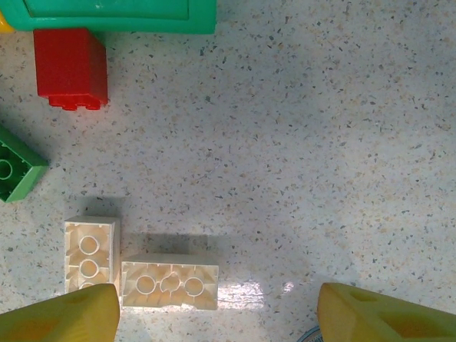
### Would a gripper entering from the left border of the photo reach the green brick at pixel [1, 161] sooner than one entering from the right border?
yes

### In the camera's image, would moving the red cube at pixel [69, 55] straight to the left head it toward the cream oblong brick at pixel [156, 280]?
no

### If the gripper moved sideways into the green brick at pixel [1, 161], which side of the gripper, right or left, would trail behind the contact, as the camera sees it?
right

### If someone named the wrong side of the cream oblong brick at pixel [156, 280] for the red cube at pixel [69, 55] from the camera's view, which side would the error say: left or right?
right

